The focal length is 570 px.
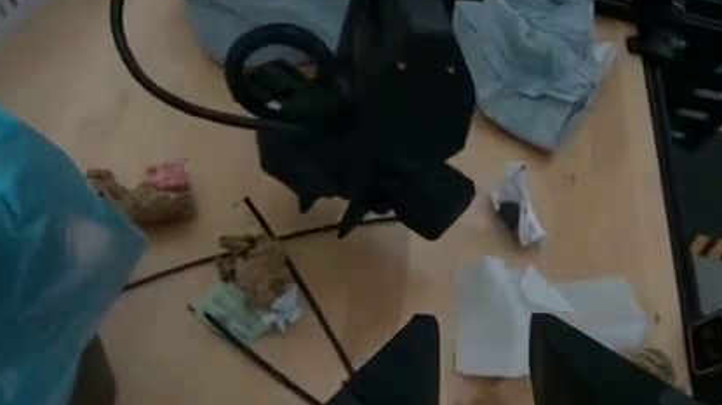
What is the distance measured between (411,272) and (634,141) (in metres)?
0.29

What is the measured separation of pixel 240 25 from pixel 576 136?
339 millimetres

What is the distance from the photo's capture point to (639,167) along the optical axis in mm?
542

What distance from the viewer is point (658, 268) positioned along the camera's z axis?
48.0 cm

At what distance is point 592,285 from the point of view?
0.47 m

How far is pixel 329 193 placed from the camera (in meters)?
0.35

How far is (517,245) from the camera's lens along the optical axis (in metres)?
0.48

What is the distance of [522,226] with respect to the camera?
0.47 metres

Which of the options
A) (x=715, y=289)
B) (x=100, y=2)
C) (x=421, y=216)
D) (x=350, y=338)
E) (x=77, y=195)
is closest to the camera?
(x=77, y=195)

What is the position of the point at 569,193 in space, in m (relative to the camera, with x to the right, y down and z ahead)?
(0.199, -0.009, 0.516)

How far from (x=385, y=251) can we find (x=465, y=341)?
99mm

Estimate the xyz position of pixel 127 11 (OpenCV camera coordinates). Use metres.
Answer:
(-0.221, -0.183, 0.588)

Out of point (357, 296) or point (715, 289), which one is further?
point (715, 289)

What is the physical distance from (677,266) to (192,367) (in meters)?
0.42

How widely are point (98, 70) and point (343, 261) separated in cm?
28.5

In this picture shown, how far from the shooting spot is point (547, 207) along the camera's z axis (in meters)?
0.51

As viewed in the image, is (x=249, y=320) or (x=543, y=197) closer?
(x=249, y=320)

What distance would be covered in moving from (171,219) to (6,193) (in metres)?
0.27

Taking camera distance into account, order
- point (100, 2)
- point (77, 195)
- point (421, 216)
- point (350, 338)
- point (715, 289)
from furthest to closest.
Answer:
1. point (715, 289)
2. point (100, 2)
3. point (350, 338)
4. point (421, 216)
5. point (77, 195)

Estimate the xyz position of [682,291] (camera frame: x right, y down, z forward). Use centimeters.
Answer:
(28.9, 7.9, 46.7)

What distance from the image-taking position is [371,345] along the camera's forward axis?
1.389ft

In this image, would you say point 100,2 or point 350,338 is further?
point 100,2

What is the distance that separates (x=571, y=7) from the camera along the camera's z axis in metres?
0.58
